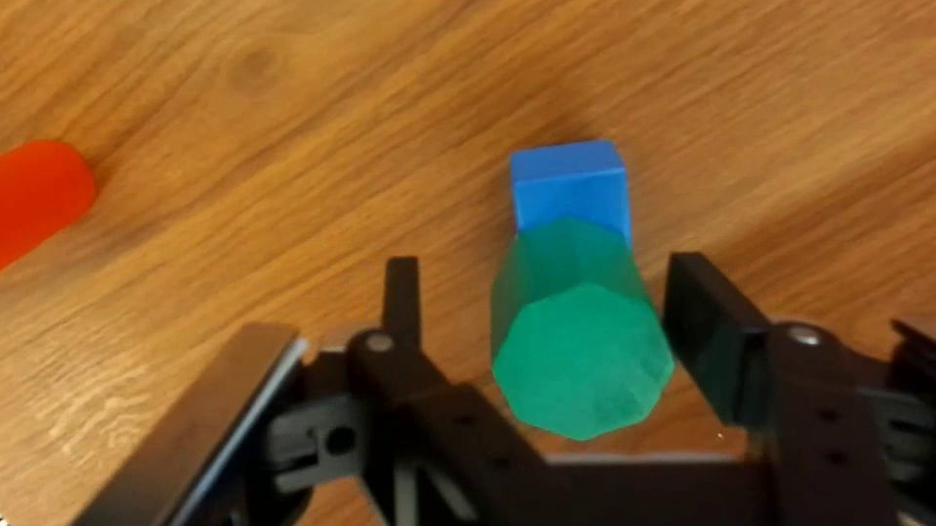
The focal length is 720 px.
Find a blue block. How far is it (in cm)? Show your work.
Pixel: (567, 178)
Opposite edges: (513, 202), (628, 191)
Apparent size = √((628 - 513)² + (202 - 191)²) = 116 px
True size ≈ 2.9 cm
Depth = focal length · true size / apparent size = 720 · 2.9 / 116 = 18.0 cm
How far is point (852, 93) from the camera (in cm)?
21.3
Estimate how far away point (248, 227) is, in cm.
24.8
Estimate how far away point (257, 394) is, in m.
0.106
